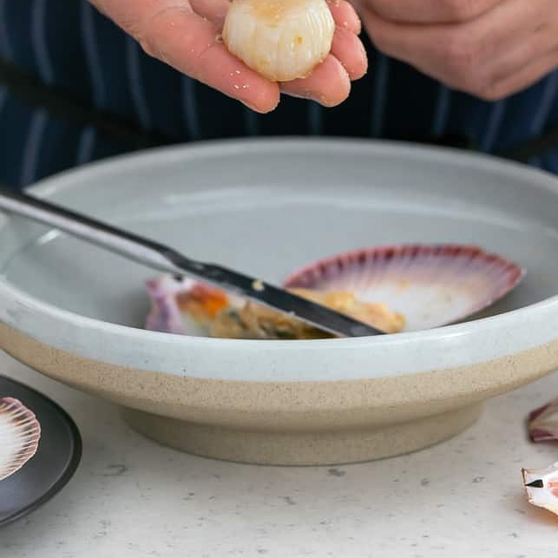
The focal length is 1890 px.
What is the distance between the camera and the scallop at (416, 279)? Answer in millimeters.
691 mm

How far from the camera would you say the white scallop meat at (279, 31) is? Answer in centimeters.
60.5 cm

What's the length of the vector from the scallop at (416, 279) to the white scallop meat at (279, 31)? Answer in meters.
0.131 m

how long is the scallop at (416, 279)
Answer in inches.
3.3 in

